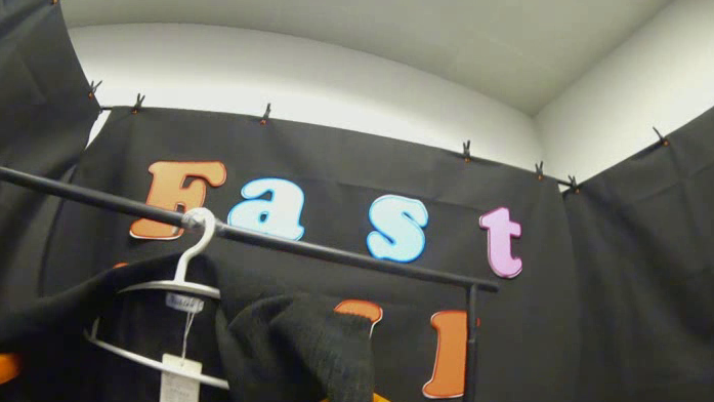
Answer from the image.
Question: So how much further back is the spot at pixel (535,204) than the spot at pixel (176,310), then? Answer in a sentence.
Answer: In this image, the spot at pixel (535,204) is behind the spot at pixel (176,310) by roughly 0.99 m.

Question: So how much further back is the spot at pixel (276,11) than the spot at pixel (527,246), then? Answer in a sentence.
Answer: The distance from the camera to the spot at pixel (276,11) exceeds that to the spot at pixel (527,246) by 0.94 m.

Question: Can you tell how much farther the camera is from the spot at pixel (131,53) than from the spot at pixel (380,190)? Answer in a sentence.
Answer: The depth of the spot at pixel (131,53) exceeds that of the spot at pixel (380,190) by 0.67 m.

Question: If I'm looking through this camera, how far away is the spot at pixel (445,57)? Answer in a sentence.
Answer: Along the camera's viewing axis, the spot at pixel (445,57) is 2.33 m out.

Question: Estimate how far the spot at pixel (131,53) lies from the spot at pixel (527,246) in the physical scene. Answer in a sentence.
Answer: The estimated distance from the spot at pixel (131,53) to the spot at pixel (527,246) is 2.85 m.

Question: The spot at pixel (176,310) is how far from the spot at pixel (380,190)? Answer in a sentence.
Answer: As the crow flies, the spot at pixel (380,190) to the spot at pixel (176,310) is 0.91 m.

